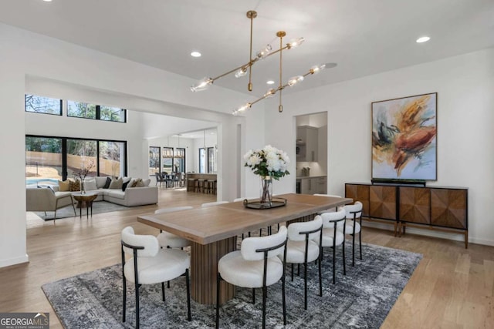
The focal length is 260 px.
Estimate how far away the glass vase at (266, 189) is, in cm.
312.3
